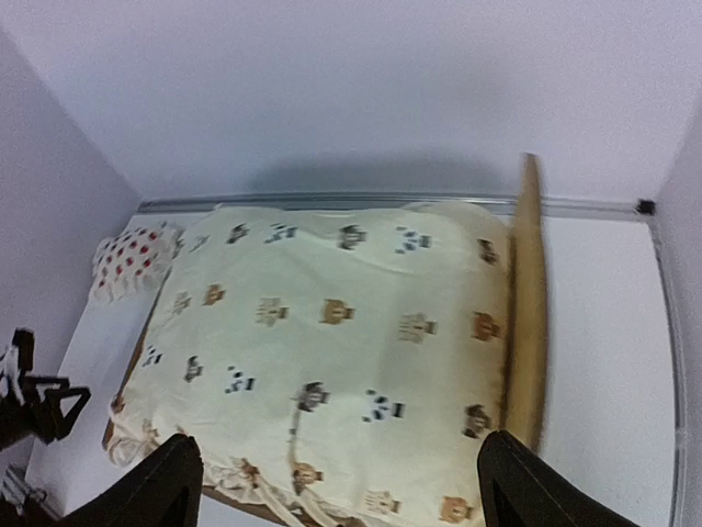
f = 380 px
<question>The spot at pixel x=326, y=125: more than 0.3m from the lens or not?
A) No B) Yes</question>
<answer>B) Yes</answer>
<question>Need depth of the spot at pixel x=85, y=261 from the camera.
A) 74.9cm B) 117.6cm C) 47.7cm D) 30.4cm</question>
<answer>A) 74.9cm</answer>
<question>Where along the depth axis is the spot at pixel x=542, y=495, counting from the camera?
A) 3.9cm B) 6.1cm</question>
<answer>B) 6.1cm</answer>
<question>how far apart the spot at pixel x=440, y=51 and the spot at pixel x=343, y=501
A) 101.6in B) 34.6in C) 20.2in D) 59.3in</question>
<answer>C) 20.2in</answer>
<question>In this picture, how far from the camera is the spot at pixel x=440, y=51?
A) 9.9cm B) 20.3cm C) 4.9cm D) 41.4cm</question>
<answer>D) 41.4cm</answer>
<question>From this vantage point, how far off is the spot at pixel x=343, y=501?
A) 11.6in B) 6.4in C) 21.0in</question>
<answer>A) 11.6in</answer>
